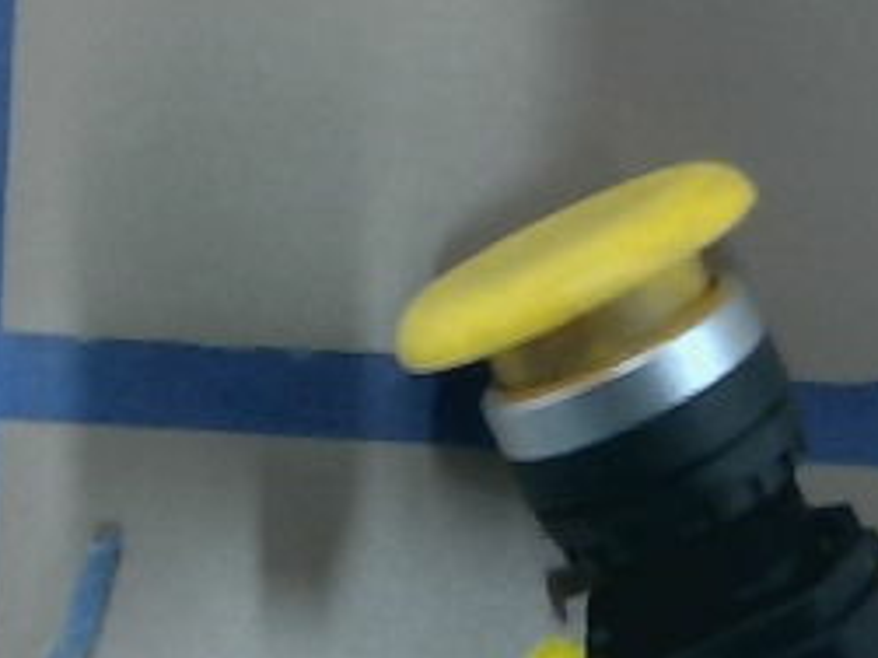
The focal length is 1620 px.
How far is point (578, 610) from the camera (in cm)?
18.3
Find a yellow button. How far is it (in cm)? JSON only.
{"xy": [648, 225], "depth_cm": 15.5}
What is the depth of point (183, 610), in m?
0.19
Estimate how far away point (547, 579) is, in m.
0.18
